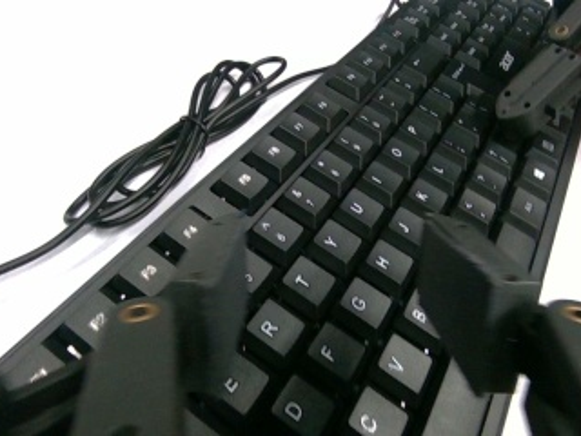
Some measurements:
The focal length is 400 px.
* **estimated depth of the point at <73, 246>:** 14.7 centimeters
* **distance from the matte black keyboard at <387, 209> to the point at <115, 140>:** 12.4 centimeters
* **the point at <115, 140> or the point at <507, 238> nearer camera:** the point at <507, 238>
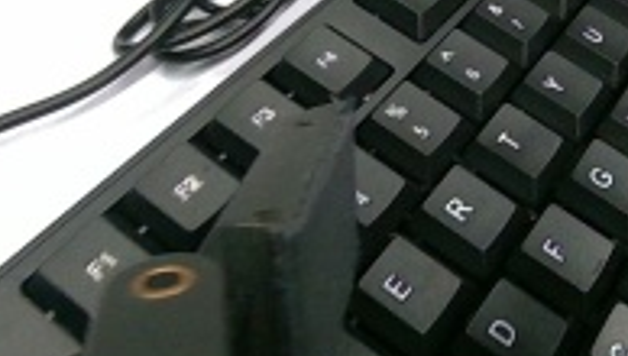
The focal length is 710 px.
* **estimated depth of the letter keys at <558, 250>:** 12.5 centimeters
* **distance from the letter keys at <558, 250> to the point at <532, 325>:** 1.5 centimeters
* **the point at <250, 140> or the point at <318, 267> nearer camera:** the point at <318, 267>
